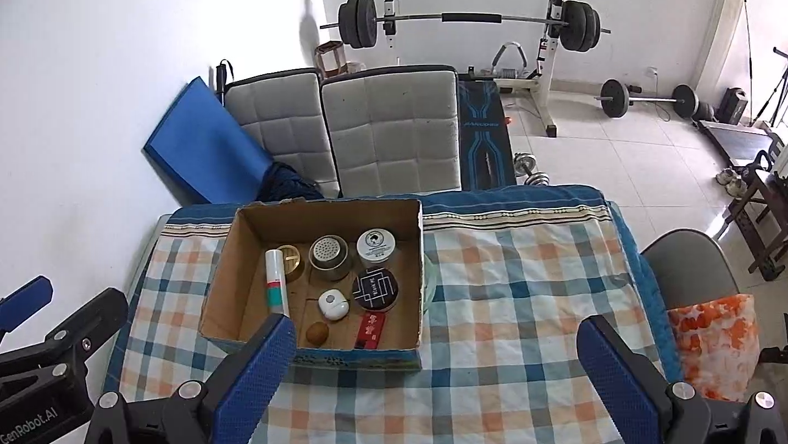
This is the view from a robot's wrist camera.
Q: Determine the physical width of the white lid at (375, 246). Roughly is fine.
A: About 0.07 m, judging by the image.
Q: How far off is the white lid at (375, 246) from whoever took this picture? Roughly is fine.
A: About 0.57 m.
